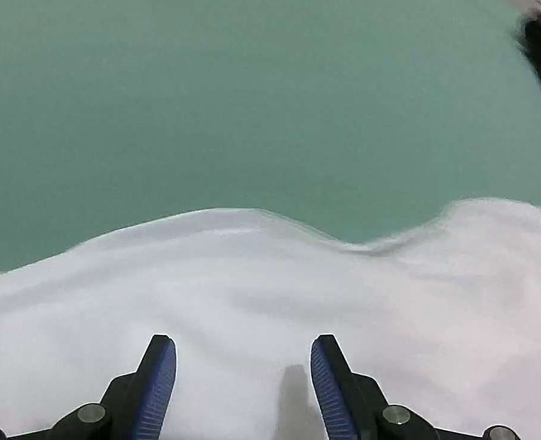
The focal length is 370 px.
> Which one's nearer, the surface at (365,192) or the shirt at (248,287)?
shirt at (248,287)
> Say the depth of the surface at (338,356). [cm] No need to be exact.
10
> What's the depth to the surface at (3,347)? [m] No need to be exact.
0.12
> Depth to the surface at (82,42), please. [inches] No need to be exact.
11
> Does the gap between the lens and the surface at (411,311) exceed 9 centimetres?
Yep
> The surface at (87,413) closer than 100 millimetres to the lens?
Yep
